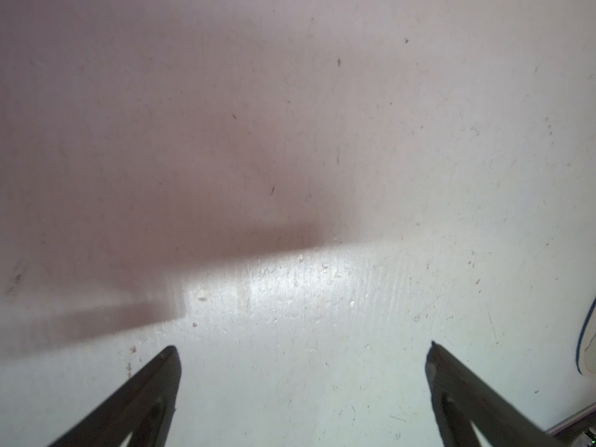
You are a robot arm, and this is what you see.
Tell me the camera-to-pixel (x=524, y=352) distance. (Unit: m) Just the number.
0.230
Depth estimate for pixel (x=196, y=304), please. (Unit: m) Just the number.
0.112
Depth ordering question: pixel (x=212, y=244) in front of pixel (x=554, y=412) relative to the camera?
Yes.
